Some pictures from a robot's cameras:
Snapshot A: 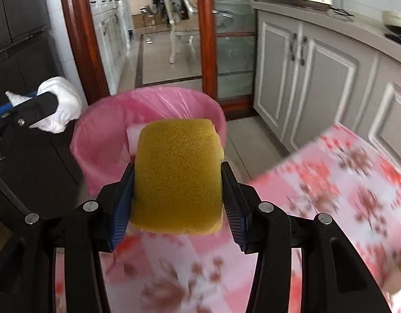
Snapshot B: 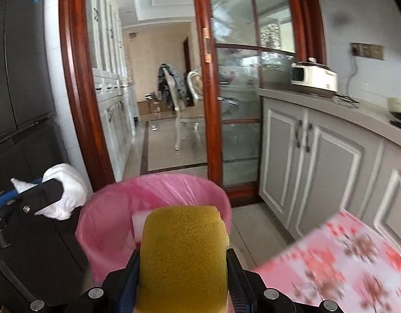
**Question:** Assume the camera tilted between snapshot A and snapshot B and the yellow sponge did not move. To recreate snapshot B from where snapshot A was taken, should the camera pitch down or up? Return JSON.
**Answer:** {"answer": "up"}

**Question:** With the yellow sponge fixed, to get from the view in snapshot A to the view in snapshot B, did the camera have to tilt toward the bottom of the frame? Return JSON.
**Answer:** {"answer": "no"}

